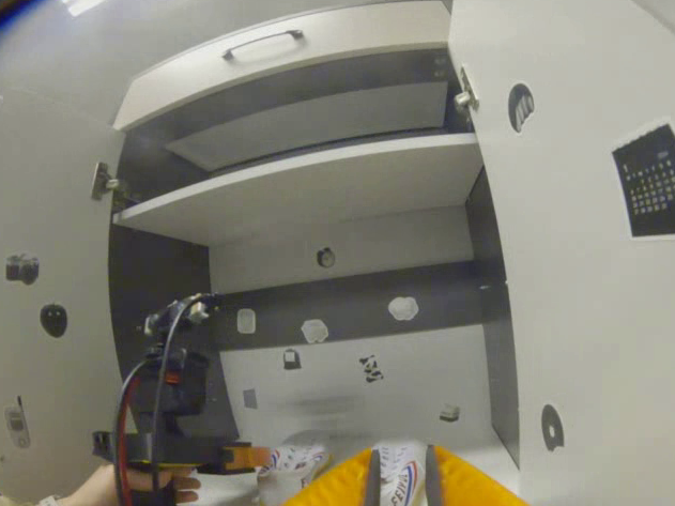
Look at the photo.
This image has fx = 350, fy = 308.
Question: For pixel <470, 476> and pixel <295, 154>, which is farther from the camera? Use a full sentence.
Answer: Comparing pixel <470, 476> with pixel <295, 154>, the object at greater depth is pixel <295, 154>.

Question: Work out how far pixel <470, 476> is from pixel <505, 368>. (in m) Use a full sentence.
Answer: The direct distance between pixel <470, 476> and pixel <505, 368> works out to 0.319 m.

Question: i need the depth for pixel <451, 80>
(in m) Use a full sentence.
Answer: The scene depth at pixel <451, 80> is 0.424 m.

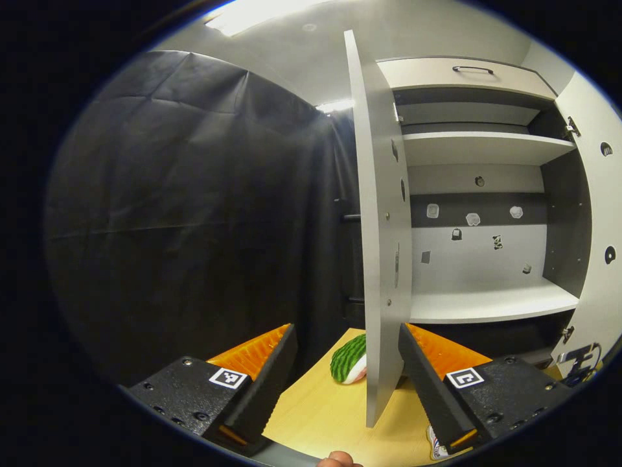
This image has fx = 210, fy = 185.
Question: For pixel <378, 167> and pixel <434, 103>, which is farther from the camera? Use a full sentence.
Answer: Comparing pixel <378, 167> with pixel <434, 103>, the object at greater depth is pixel <434, 103>.

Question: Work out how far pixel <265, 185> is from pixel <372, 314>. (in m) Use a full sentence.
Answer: The direct distance between pixel <265, 185> and pixel <372, 314> works out to 0.604 m.

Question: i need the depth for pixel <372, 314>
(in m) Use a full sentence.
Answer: The scene depth at pixel <372, 314> is 0.171 m.

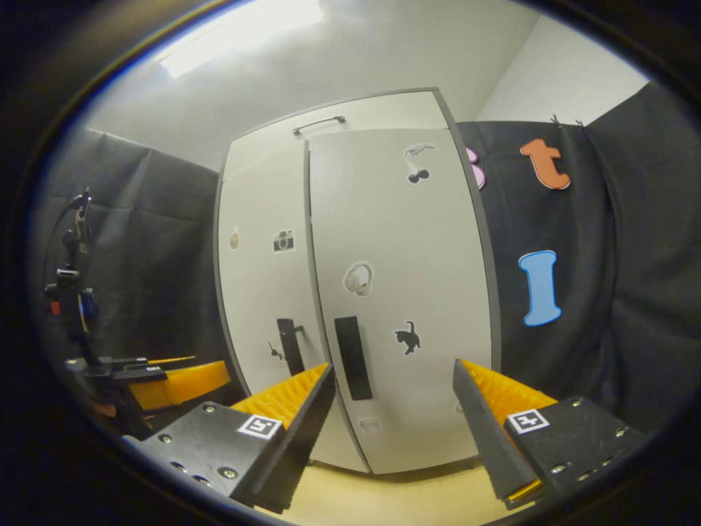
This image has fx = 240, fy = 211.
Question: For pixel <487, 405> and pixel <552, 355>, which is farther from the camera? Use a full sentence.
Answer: Comparing pixel <487, 405> with pixel <552, 355>, the object at greater depth is pixel <552, 355>.

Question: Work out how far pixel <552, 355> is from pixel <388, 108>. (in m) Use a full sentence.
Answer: The direct distance between pixel <552, 355> and pixel <388, 108> works out to 1.047 m.

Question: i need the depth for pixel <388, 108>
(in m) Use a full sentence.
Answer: The scene depth at pixel <388, 108> is 0.397 m.

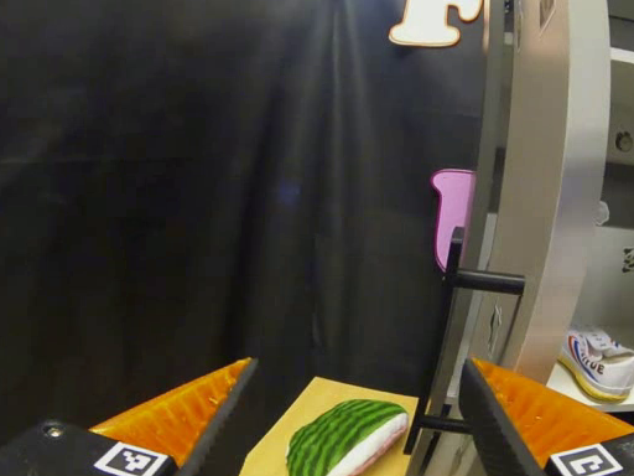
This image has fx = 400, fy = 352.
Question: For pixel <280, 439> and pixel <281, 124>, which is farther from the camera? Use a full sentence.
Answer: Comparing pixel <280, 439> with pixel <281, 124>, the object at greater depth is pixel <281, 124>.

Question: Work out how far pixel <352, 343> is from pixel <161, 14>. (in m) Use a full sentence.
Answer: The direct distance between pixel <352, 343> and pixel <161, 14> works out to 0.810 m.

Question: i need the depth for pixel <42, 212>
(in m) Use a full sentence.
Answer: The scene depth at pixel <42, 212> is 0.341 m.

